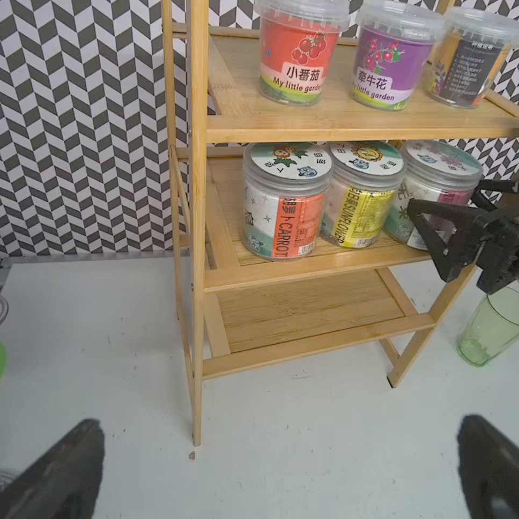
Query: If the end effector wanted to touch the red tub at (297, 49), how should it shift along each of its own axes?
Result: 23 millimetres right, 75 millimetres up and 209 millimetres forward
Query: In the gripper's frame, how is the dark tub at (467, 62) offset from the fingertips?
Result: 167 millimetres right, 63 millimetres up and 260 millimetres forward
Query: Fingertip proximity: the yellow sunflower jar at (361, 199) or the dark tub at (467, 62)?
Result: the yellow sunflower jar
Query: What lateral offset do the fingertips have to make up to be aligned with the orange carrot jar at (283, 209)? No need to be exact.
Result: 17 millimetres right
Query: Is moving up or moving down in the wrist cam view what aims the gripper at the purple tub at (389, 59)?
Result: up
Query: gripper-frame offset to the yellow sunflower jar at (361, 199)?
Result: 92 millimetres right, 49 millimetres down and 252 millimetres forward
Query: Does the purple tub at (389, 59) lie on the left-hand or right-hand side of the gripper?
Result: right
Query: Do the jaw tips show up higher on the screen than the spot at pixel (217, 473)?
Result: yes
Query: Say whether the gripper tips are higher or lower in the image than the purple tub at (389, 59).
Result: lower
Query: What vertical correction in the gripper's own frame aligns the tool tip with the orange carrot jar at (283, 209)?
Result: 44 millimetres down
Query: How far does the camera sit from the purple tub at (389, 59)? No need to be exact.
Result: 268 millimetres
